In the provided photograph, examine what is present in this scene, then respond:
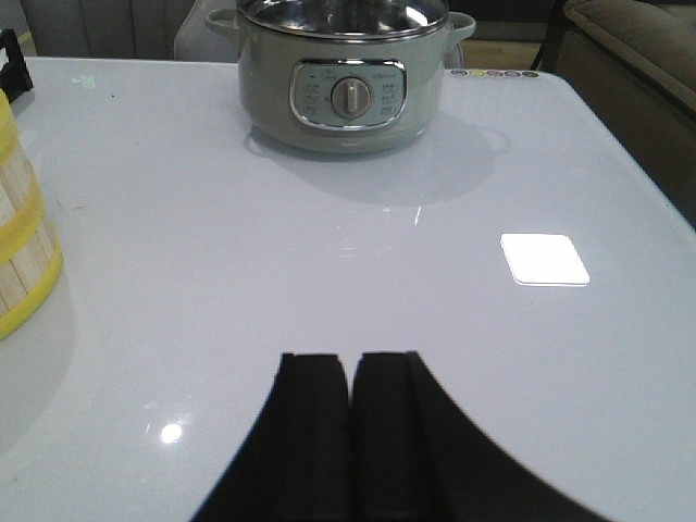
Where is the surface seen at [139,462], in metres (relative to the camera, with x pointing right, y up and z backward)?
(-0.124, -0.130, -0.328)

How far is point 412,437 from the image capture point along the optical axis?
9.4 cm

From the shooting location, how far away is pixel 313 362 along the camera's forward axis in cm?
11.6

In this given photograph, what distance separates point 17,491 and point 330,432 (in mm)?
305

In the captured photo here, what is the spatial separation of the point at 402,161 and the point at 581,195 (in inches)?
7.81

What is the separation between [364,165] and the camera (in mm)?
615

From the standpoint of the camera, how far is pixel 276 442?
0.290 ft

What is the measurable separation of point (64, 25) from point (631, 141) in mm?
1429

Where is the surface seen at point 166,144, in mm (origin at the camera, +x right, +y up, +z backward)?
(-210, 123, -637)

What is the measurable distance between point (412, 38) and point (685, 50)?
95.0 cm

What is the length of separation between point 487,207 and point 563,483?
0.975ft

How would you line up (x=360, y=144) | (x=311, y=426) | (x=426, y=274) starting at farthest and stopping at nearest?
(x=360, y=144) > (x=426, y=274) > (x=311, y=426)

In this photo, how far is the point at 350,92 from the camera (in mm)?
543

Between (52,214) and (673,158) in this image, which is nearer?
(52,214)

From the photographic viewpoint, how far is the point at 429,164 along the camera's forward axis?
625 mm

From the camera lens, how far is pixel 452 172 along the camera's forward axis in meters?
0.614

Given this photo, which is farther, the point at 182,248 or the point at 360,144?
the point at 360,144

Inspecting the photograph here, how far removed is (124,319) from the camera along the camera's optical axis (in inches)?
16.42

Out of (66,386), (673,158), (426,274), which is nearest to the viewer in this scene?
(66,386)

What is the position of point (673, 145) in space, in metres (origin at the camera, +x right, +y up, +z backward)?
(0.702, 0.220, -1.153)

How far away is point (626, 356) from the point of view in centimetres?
41.1

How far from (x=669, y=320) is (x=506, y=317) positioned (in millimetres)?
136

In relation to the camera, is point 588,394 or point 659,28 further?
point 659,28
